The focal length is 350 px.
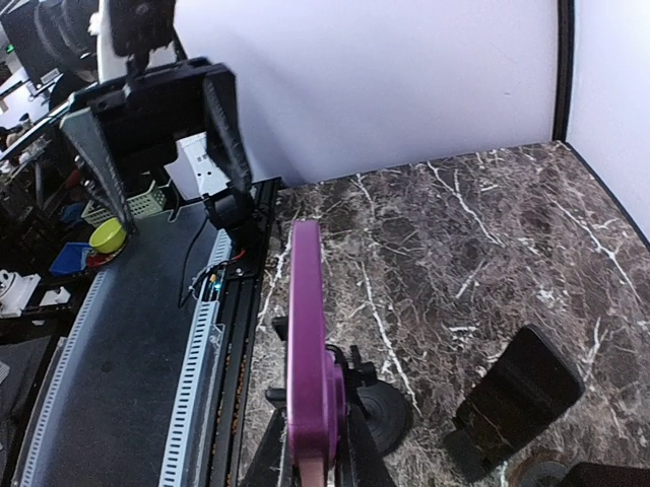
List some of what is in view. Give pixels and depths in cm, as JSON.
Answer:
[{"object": "phone", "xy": [305, 346], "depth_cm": 6.8}]

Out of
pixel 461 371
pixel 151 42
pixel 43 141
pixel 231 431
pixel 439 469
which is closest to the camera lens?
pixel 151 42

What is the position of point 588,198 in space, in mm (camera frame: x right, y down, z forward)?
(532, -91, 532)

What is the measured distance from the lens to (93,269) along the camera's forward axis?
797 mm

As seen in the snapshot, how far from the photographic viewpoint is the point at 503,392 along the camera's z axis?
238 millimetres

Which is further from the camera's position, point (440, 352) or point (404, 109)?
point (404, 109)

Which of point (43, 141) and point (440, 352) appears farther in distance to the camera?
point (43, 141)

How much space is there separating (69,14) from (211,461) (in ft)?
1.726

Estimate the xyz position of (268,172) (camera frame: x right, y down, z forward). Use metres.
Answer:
(-0.115, -0.176, 0.839)

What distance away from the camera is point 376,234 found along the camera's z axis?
2.053 ft

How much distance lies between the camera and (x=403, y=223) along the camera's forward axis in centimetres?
62.7

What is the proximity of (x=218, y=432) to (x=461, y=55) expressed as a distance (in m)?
0.822

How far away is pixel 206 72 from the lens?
19.7 cm

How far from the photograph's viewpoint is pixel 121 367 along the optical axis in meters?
0.559

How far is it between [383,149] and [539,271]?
1.488 ft

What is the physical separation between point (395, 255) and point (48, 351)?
819mm

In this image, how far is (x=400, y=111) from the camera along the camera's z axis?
71.5 cm

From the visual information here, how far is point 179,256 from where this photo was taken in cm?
74.0
